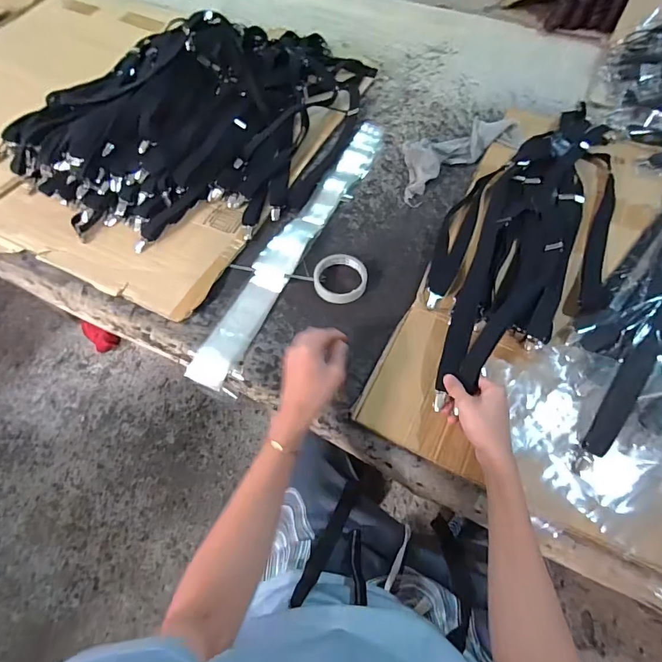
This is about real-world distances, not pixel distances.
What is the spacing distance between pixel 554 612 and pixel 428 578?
0.218 m

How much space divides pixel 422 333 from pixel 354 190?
0.348 m

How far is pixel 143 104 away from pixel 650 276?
3.143 feet

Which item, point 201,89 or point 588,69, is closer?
point 201,89

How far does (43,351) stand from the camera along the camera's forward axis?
62.38 inches

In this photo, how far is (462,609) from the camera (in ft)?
1.737

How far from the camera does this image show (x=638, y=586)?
464 millimetres

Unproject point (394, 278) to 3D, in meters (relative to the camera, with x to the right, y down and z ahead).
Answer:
(0.107, -0.090, 0.683)

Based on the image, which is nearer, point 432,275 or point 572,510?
point 572,510

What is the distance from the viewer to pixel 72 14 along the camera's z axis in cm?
121.0

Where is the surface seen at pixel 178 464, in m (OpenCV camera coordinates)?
(-0.508, 0.445, 1.360)

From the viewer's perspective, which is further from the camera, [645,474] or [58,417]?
[58,417]

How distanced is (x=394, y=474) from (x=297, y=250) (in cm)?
39.6

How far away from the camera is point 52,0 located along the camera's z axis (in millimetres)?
1241

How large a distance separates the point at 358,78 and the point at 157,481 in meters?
1.336

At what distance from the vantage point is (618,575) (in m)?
0.476

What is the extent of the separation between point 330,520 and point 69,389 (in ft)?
4.373

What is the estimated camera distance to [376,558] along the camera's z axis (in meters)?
0.589

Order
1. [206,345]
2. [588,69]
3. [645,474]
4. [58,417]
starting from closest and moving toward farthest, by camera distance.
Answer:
[645,474] → [206,345] → [588,69] → [58,417]

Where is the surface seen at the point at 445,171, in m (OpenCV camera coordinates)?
(0.238, -0.332, 0.829)

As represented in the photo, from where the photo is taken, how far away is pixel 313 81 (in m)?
0.970

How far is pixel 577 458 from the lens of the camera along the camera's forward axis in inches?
20.44

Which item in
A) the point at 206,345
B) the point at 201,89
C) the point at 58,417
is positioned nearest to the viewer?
the point at 206,345
